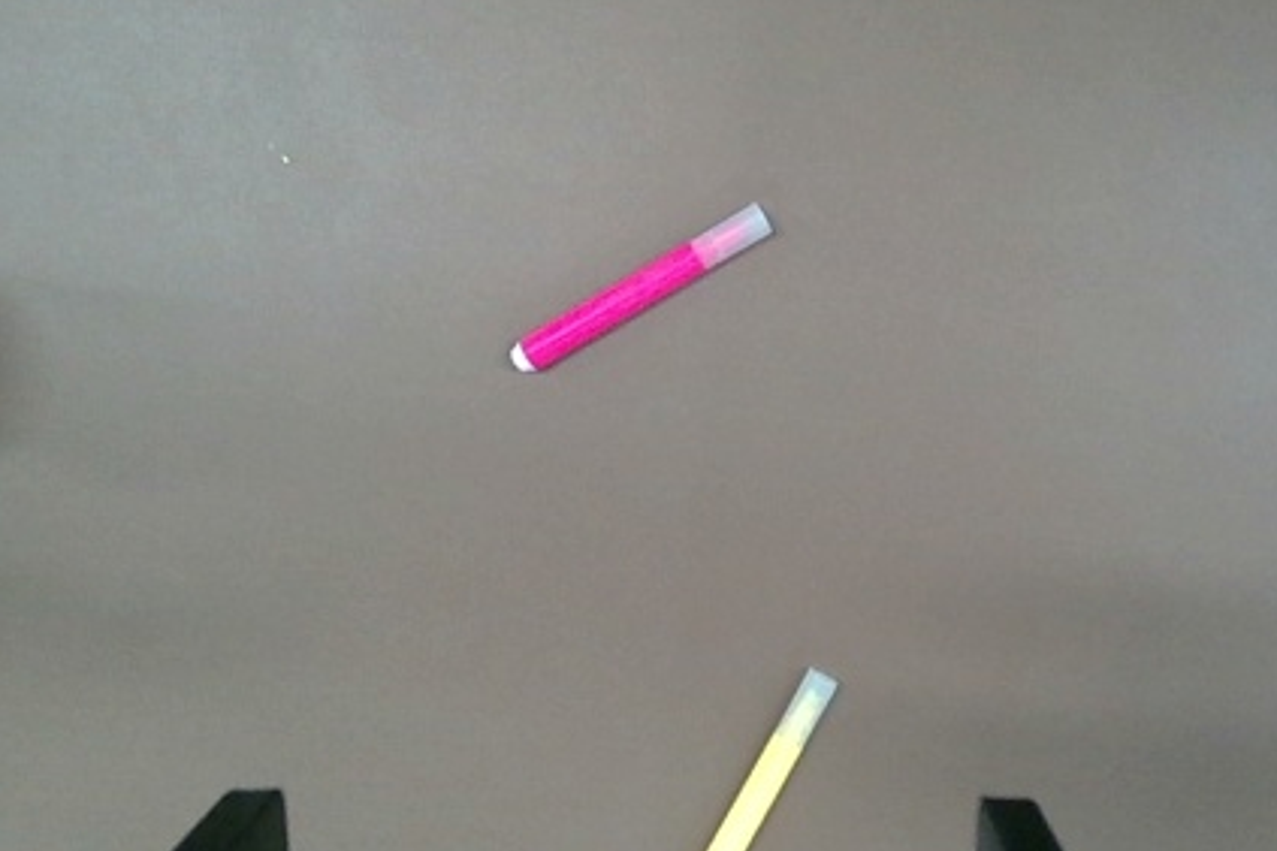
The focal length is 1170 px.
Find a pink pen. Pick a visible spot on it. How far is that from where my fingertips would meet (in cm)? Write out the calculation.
Where the fingertips would meet: pixel (646, 825), depth ≈ 16.4 cm
Pink pen: pixel (641, 288), depth ≈ 54.1 cm
Forward = object depth - fingertip depth = 54.1 - 16.4 = 37.7 cm
Right of the fingertips ≈ -2.7 cm
Down from the fingertips ≈ -11.1 cm
Distance = √(forward² + right² + down²) = √(37.7² + (-2.7)² + (-11.1)²) = 39.4 cm
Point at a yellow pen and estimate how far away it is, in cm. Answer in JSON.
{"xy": [759, 795], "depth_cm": 56.0}
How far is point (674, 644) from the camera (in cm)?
55.9
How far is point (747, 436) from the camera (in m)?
0.551
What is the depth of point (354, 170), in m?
0.544
